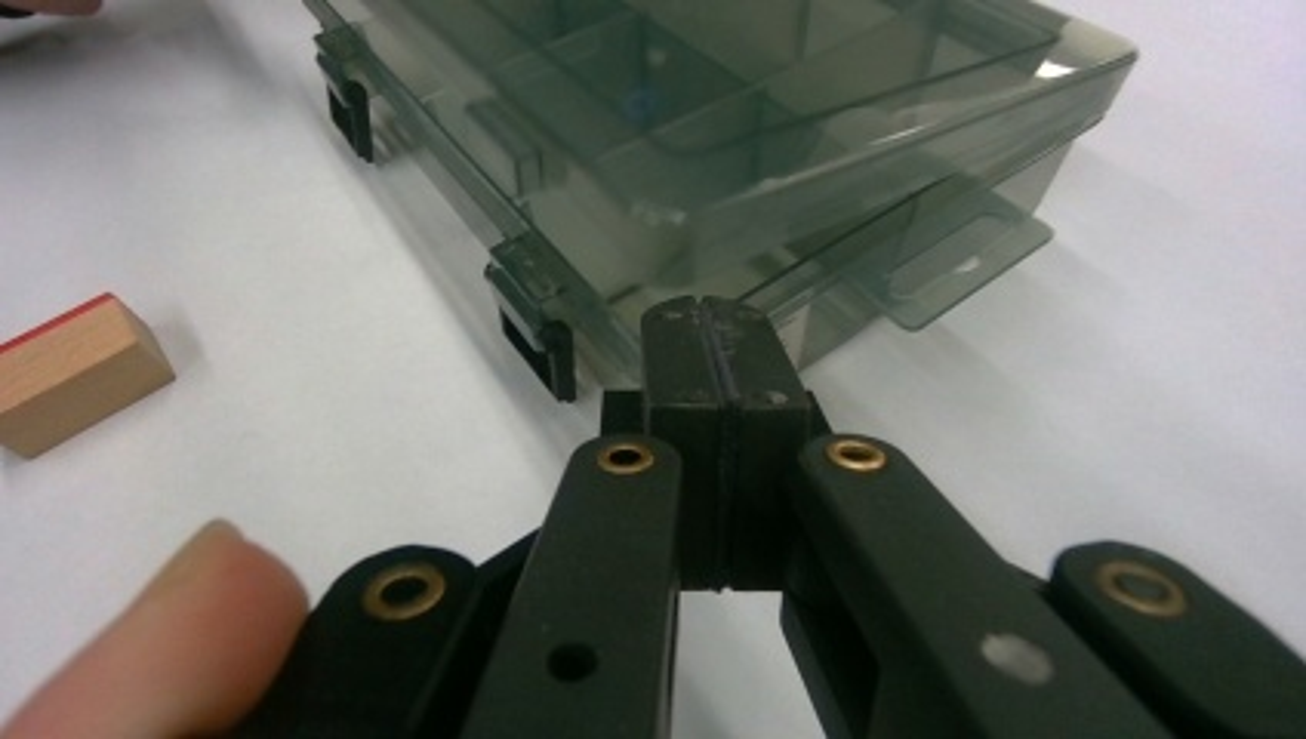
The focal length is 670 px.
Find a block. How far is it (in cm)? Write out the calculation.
Pixel: (72, 374)
Endpoints: (42, 326), (95, 420)
Size in the image = √((95 - 42)² + (420 - 326)²) = 108 px
Physical size ≈ 2.6 cm
Depth = focal length · physical size / size in the image = 670 · 2.6 / 108 = 16.1 cm
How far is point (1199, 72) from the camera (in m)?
0.218
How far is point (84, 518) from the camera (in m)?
0.145
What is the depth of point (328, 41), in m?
0.194
